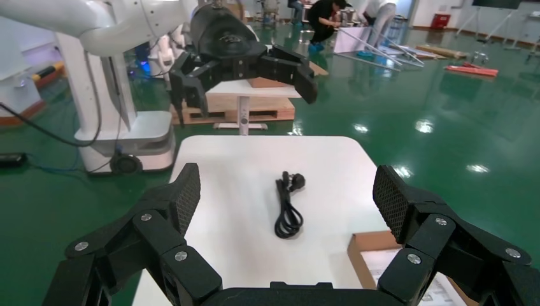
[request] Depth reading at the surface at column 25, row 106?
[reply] 2.42 metres.
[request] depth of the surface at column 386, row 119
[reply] 2.63 metres.
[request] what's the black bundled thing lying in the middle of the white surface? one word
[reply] Cord
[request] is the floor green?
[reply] Yes, the floor is a glossy green.
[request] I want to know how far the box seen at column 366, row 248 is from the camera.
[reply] 0.54 metres.
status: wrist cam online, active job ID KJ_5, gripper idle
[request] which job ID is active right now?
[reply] The active job ID is KJ_5.
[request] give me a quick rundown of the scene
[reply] A black gripper is held over a white table in a workshop with a shiny green floor. There's a bundled black cord on the table and an open cardboard box near its right edge. Behind it are a white robot with a black gripper, wooden pallets and a person in dark clothes.
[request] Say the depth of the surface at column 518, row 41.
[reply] 5.16 metres.
